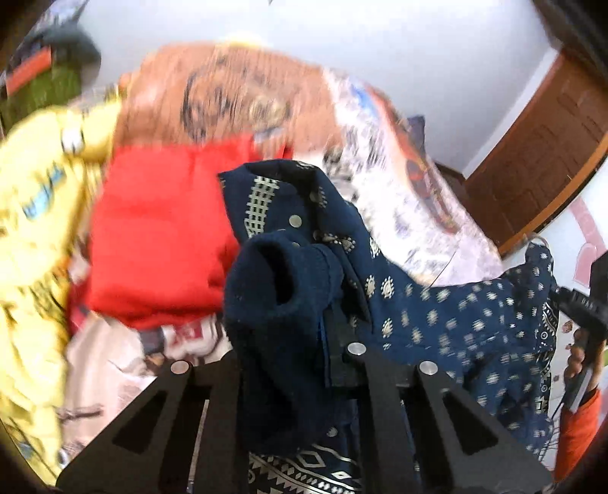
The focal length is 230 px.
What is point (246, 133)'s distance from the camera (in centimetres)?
33.0

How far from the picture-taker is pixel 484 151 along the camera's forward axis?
1386 mm

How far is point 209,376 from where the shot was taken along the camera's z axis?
2.58 inches

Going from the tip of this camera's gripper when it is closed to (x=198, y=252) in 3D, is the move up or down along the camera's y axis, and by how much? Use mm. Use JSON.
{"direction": "up", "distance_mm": 30}

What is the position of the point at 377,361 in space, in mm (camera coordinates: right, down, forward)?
(25, 40, 70)

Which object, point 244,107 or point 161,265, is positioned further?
point 244,107

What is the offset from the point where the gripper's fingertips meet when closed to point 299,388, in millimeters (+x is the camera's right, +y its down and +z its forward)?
(-1, 19, -54)

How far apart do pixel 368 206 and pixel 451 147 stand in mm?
1752

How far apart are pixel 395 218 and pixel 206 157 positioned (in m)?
0.232

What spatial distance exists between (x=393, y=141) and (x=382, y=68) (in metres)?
0.889

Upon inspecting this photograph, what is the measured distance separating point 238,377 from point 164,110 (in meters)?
0.358

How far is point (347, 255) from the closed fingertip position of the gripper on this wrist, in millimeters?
40

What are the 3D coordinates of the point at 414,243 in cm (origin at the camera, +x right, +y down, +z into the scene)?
(12.9, -0.4, 24.9)

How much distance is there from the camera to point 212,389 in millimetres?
57

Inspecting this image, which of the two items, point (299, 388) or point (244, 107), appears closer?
point (299, 388)

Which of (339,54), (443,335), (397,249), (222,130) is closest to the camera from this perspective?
(443,335)

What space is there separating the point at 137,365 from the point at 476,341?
315 mm

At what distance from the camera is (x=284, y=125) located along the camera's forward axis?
350 mm

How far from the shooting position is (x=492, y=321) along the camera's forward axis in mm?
183

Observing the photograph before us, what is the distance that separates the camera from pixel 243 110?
0.316m

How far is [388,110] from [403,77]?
0.829 m

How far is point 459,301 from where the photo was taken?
196 mm

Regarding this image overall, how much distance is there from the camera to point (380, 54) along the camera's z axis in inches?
32.95

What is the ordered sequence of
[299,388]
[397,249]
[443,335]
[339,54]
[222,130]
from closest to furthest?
[299,388] < [443,335] < [397,249] < [222,130] < [339,54]

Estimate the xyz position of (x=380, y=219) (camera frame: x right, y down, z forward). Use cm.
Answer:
(8.6, -3.1, 25.1)

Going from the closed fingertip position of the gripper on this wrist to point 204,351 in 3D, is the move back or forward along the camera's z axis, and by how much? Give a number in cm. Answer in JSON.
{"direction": "forward", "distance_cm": 4.6}

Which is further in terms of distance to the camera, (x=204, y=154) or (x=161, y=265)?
(x=204, y=154)
